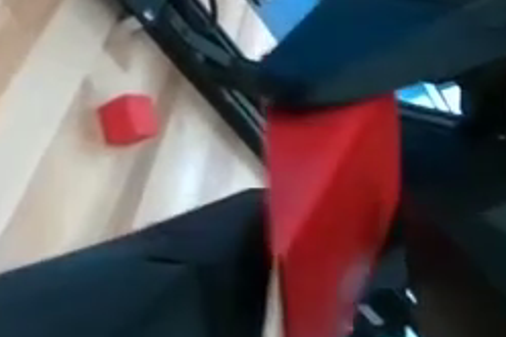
the red cube at pixel (129, 115) grip opening = 4.0 cm
